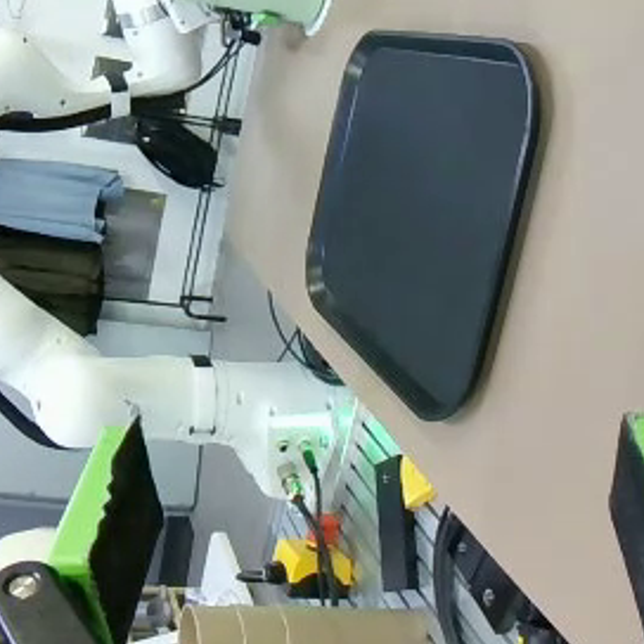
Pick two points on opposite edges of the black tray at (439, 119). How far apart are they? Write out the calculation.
Actual size ≈ 26.6 cm
Edges: (381, 377), (457, 35)
Size in pixels = √((457 - 381)² + (377 - 35)²) = 350 px
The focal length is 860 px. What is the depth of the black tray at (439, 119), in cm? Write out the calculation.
Distance = focal length × actual size / size in pixels = 860 × 26.6 / 350 = 65.4 cm
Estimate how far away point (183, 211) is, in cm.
447.7
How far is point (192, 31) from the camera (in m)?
1.120
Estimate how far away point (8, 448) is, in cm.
436.1
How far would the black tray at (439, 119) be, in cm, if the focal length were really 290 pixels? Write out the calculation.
Distance = focal length × actual size / size in pixels = 290 × 26.6 / 350 = 22.0 cm
